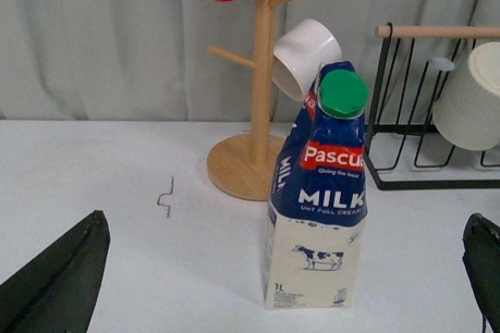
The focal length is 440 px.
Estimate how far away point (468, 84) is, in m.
0.436
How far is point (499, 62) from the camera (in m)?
0.436
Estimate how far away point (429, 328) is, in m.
0.363
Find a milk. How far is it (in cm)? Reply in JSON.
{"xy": [317, 206], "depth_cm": 29.8}
